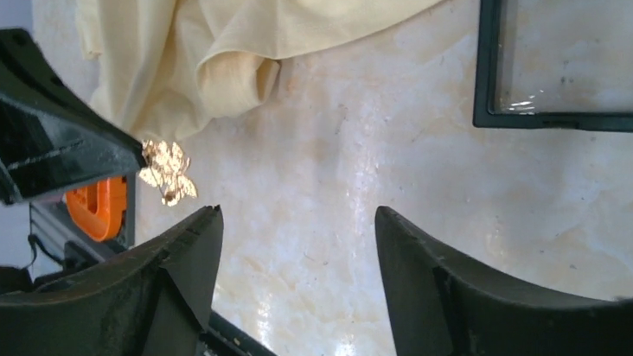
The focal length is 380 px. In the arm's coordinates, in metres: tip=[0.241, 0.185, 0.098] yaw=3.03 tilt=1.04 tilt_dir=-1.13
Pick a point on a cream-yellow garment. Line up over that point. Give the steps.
Cream-yellow garment: pixel (194, 17)
Going straight down, the gripper lands at: (396, 193)
Offset right in the picture ~ -0.169 m
Offset up in the picture ~ 0.130 m
Picture right, in the arm's axes = (cos(yaw), sin(yaw)) = (cos(3.03), sin(3.03)) = (-0.994, 0.111)
Picture up, in the arm's axes = (-sin(yaw), cos(yaw)) = (-0.111, -0.994)
Move = offset right * picture right + offset up * picture up = -0.169 * (-0.994, 0.111) + 0.130 * (-0.111, -0.994) = (0.154, -0.148) m
New position = tip + move = (0.241, 0.185) + (0.154, -0.148) = (0.395, 0.037) m
Distance to move = sqrt(0.154**2 + (-0.148)**2) = 0.214 m
Already lined up (within 0.02 m)? 0.214 >= 0.02, so no
